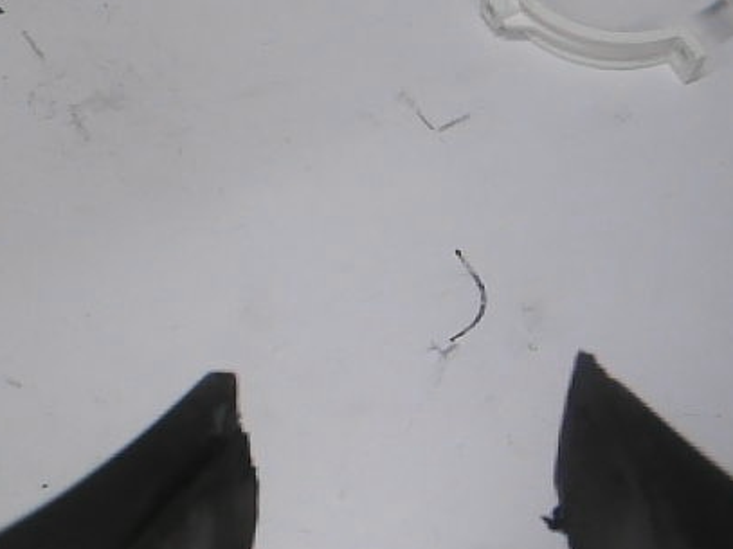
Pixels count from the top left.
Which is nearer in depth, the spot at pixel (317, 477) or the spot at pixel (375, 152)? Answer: the spot at pixel (317, 477)
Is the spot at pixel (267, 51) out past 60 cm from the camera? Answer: no
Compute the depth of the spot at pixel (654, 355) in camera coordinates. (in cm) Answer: approx. 35.7 cm
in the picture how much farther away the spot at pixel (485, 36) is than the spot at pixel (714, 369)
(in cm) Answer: approx. 7.0 cm
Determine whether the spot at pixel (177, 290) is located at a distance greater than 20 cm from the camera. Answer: yes
